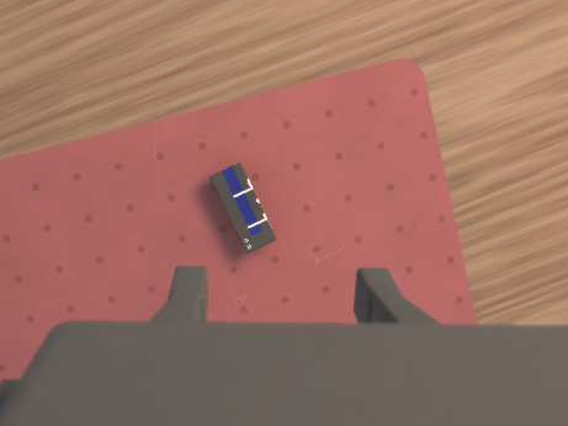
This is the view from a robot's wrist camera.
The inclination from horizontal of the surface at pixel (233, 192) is 0 deg.
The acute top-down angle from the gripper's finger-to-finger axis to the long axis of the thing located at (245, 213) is 64 deg.
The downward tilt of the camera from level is 82 deg.
